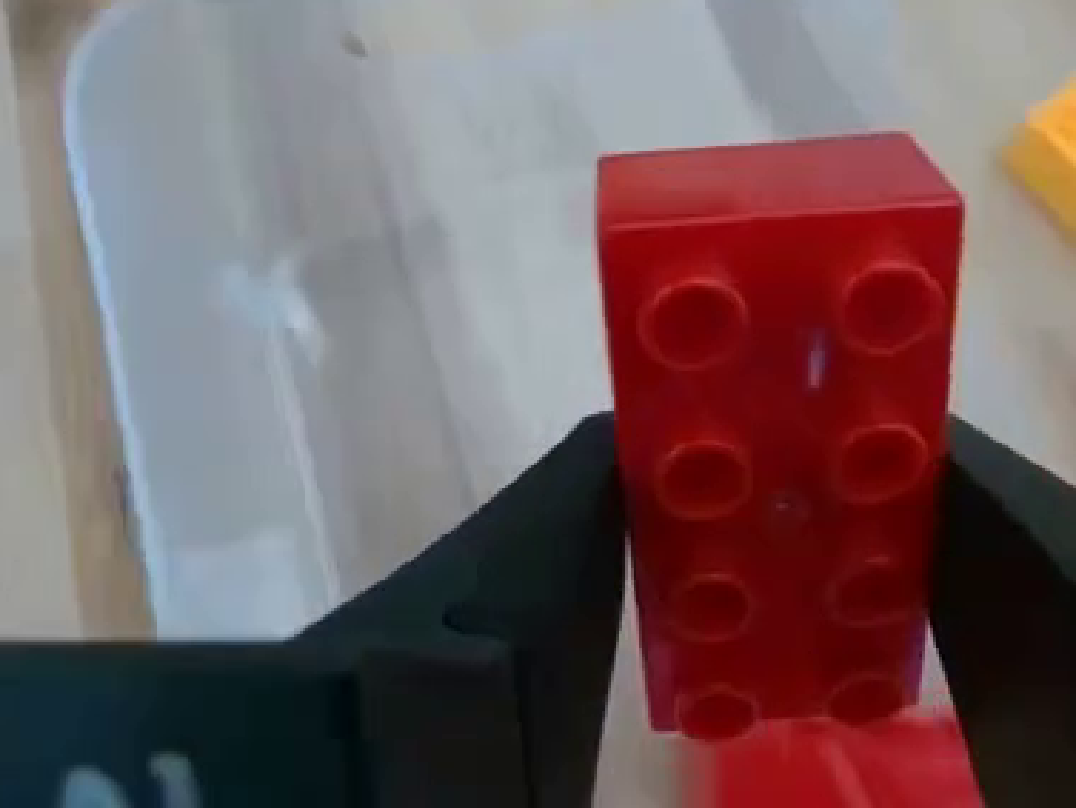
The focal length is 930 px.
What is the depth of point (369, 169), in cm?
22.8
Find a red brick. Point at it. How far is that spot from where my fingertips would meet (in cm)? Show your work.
Where the fingertips would meet: at (761, 459), depth ≈ 10.9 cm
Red brick: at (780, 423), depth ≈ 8.7 cm
Ahead = object depth - fingertip depth = 8.7 - 10.9 = -2.2 cm
Right of the fingertips ≈ 0.0 cm
Down from the fingertips ≈ -0.7 cm
Distance = √(ahead² + right² + down²) = √((-2.2)² + 0.0² + (-0.7)²) = 2.3 cm
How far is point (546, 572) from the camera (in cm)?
7.1
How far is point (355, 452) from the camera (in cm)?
20.2
